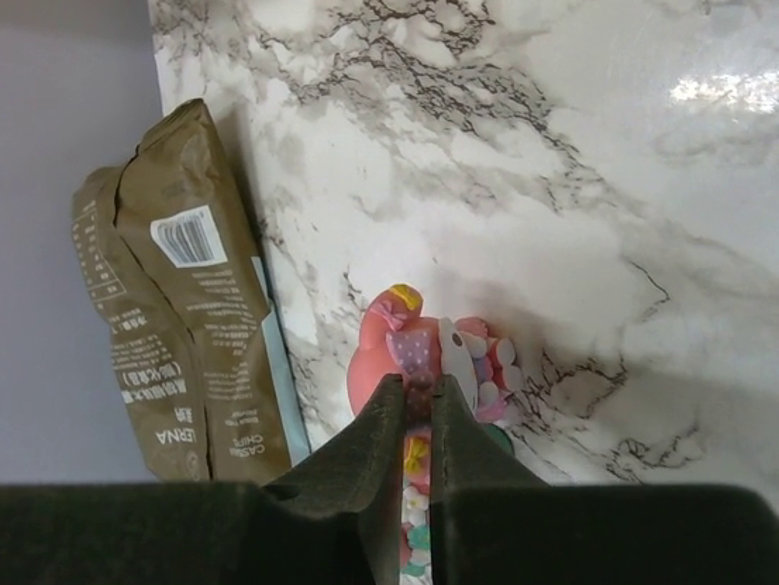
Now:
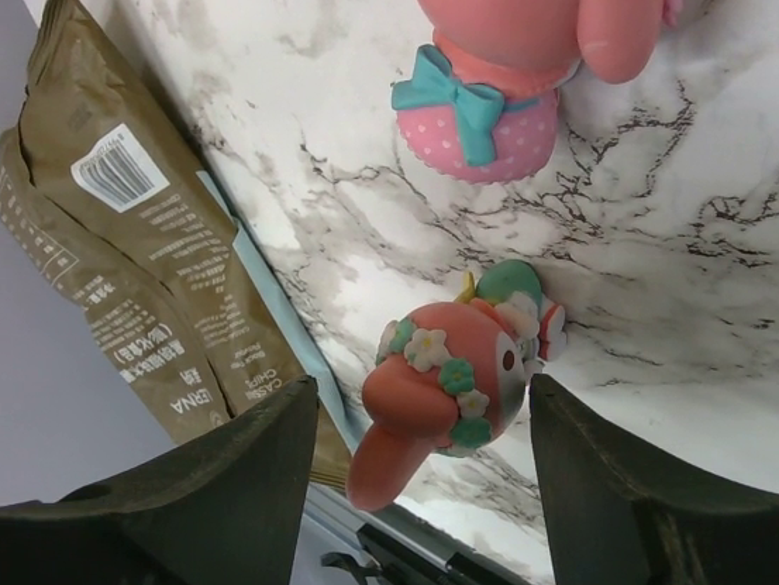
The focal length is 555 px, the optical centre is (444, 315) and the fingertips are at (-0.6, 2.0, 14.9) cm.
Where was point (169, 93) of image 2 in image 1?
[251, 188]
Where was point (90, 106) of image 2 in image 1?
[186, 185]
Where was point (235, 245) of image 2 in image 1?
[263, 323]
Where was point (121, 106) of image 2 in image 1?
[211, 193]
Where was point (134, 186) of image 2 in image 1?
[197, 253]
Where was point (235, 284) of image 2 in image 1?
[253, 355]
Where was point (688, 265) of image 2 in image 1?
[604, 478]
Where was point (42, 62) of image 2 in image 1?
[159, 136]
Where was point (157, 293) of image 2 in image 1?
[181, 337]
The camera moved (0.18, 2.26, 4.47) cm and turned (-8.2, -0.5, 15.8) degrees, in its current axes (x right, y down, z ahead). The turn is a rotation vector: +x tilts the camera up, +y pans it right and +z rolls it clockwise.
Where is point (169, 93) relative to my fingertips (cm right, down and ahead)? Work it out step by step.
Match in image 1: (251, 188)
Lens distortion: small
Without the rotation = (251, 188) rotated by (8.2, 0.5, -15.8) degrees = (210, 163)
Shift in y = 163 − 93 = 70 px
Pixels from centre = 163 − 315 = -152 px
Depth = (focal length × move down − pixels from centre × move ahead) / shift = (555 × 2.26 − (-152) × 4.47) / 70 = (1254.3 − (-679.44)) / 70 = 1933.74 / 70 = 27.6 cm
Right of the camera ≈ -13.9 cm
Down from the camera ≈ -11.2 cm
Offset = (right, down, depth) − fingertips = (-13.9, -11.2, 27.6) − (-0.6, 2.0, 14.9) = (-13.3, -13.2, 12.7) cm
If I closed now, would that point be between the fingertips? no
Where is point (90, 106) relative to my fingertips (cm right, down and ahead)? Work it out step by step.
Match in image 1: (186, 185)
Lens distortion: small
Without the rotation = (186, 185) rotated by (8.2, 0.5, -15.8) degrees = (145, 178)
Shift in y = 178 − 106 = 72 px
Pixels from centre = 178 − 315 = -137 px
Depth = (focal length × move down − pixels from centre × move ahead) / shift = (555 × 2.26 − (-137) × 4.47) / 72 = (1254.3 − (-612.39)) / 72 = 1866.69 / 72 = 25.9 cm
Right of the camera ≈ -16.8 cm
Down from the camera ≈ -9.9 cm
Offset = (right, down, depth) − fingertips = (-16.8, -9.9, 25.9) − (-0.6, 2.0, 14.9) = (-16.2, -11.9, 11.0) cm
If I closed now, would that point be between the fingertips? no
